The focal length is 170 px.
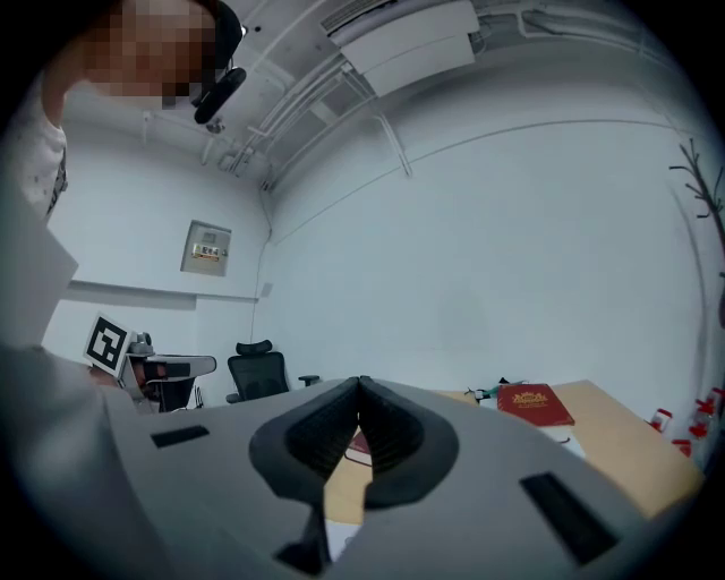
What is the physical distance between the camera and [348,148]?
4.196 ft

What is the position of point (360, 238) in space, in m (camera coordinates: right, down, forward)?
(-0.008, -0.368, 1.107)

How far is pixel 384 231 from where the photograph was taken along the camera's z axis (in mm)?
1007

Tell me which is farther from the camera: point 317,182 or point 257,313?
point 257,313

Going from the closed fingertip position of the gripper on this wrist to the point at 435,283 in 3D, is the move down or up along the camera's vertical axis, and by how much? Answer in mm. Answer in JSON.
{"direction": "up", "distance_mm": 103}

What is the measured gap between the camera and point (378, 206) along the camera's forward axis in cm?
104.9

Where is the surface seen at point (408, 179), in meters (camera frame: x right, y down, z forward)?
(0.291, -0.718, 0.941)

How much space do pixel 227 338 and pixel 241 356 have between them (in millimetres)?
293

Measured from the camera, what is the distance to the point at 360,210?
44.52 inches

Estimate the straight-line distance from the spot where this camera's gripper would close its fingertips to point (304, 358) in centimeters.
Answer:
140.0

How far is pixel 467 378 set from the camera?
68.0 centimetres

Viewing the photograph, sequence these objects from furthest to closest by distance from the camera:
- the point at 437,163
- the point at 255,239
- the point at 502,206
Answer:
the point at 255,239 → the point at 437,163 → the point at 502,206

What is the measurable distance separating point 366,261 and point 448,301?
21.31 inches

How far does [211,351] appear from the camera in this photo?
1250 mm

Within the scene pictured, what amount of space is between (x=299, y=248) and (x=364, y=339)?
1.031m

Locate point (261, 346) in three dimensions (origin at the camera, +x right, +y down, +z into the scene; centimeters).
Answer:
(-96.1, 49.9, 146.1)

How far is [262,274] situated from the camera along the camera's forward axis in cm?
170.9

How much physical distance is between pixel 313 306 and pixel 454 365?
3.424 ft

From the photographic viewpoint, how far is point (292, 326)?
4.771ft

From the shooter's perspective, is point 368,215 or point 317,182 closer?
point 368,215

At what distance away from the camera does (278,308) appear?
1.634m

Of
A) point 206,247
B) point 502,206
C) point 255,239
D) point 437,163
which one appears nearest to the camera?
point 502,206

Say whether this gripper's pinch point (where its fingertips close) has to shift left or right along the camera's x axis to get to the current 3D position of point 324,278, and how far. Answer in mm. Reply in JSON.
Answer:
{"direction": "left", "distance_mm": 275}

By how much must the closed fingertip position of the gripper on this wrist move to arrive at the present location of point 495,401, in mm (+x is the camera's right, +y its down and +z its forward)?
(448, 303, 318)

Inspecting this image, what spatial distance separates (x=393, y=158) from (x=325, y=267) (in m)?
0.947

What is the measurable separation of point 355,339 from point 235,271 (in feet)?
4.771

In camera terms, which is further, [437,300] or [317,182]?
[317,182]
